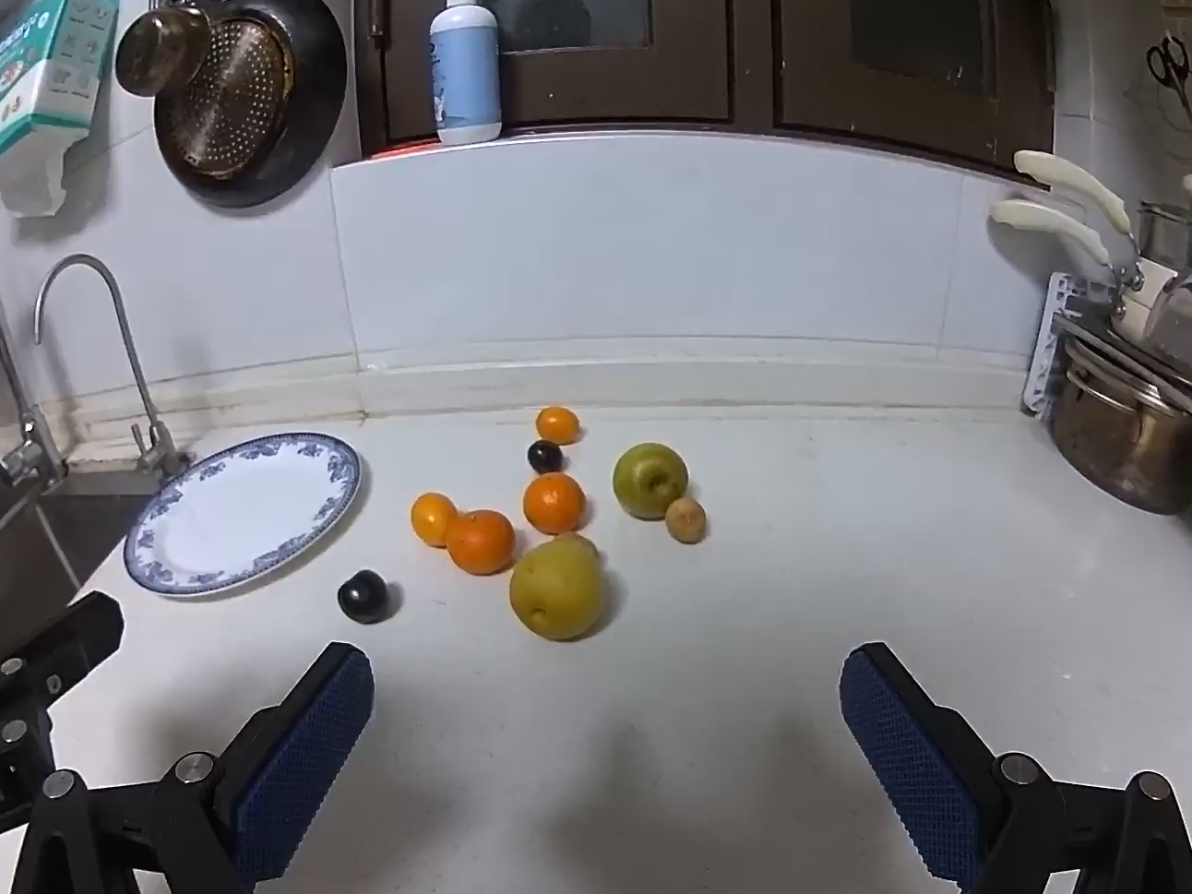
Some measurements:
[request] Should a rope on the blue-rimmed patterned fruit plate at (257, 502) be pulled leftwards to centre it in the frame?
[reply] no
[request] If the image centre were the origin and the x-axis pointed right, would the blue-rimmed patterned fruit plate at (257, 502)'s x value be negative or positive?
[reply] negative
